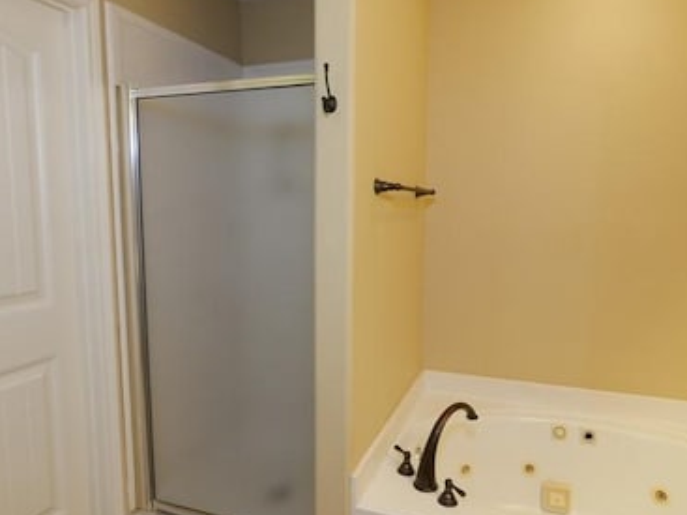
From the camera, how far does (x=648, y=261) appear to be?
1964 millimetres

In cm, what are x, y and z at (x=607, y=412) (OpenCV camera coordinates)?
(110, 65, 206)

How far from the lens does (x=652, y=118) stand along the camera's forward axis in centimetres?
191

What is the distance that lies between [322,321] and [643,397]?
147 cm

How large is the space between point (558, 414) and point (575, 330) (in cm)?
36

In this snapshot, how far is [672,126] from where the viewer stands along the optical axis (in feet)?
6.19

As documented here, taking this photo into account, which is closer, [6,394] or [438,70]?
[6,394]

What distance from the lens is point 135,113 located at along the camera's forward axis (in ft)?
5.92

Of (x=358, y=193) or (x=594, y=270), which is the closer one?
(x=358, y=193)

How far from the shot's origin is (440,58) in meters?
2.17

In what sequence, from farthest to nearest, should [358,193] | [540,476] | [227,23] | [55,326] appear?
[227,23] > [540,476] > [55,326] > [358,193]

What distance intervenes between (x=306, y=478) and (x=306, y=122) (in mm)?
1273

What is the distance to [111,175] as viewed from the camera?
1.76 metres

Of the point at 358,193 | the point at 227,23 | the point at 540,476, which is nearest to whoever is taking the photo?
the point at 358,193

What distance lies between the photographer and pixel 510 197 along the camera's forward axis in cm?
213

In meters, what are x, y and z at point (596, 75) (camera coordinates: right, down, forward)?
(1.00, -0.72, 1.96)

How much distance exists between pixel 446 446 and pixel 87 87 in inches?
72.5

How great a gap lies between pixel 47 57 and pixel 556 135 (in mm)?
1880

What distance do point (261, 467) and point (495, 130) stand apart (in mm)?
1679

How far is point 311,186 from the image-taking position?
170 centimetres

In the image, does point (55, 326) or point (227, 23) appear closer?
point (55, 326)

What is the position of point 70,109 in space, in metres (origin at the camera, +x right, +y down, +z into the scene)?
(-0.92, -0.50, 1.66)

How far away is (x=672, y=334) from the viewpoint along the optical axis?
1.96m
